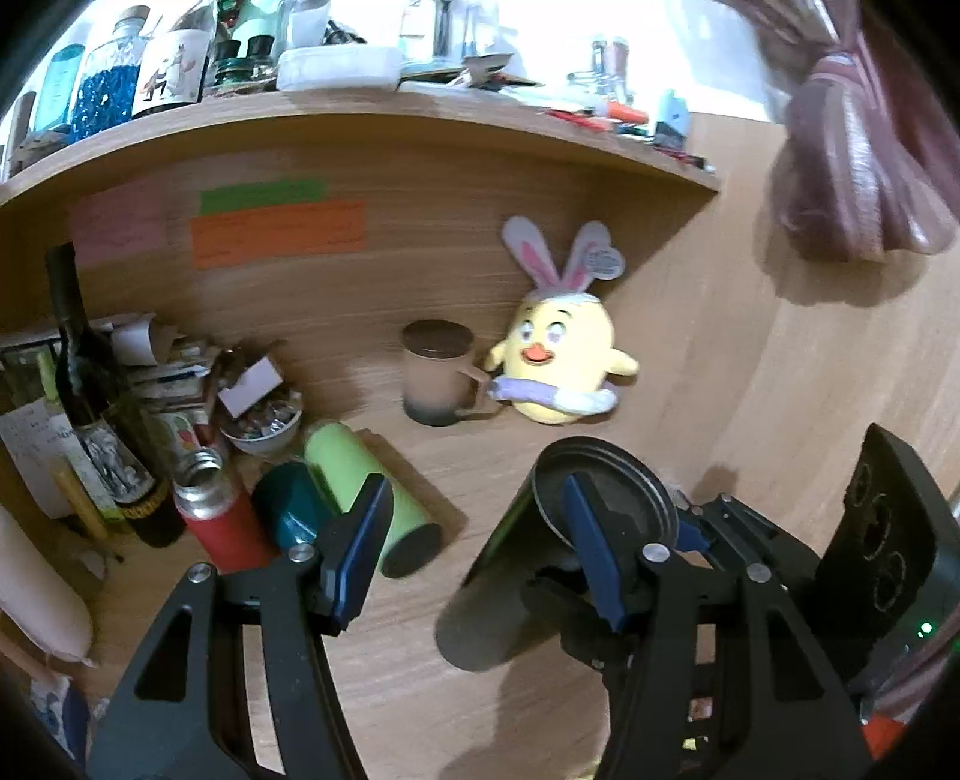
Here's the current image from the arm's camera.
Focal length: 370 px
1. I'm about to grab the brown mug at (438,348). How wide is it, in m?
Just about 0.098 m.
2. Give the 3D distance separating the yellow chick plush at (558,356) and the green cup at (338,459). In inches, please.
My estimate is 11.0 in.
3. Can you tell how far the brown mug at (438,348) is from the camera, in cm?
Approximately 42.6 cm.
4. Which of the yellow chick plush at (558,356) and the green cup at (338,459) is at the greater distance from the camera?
My answer is the yellow chick plush.
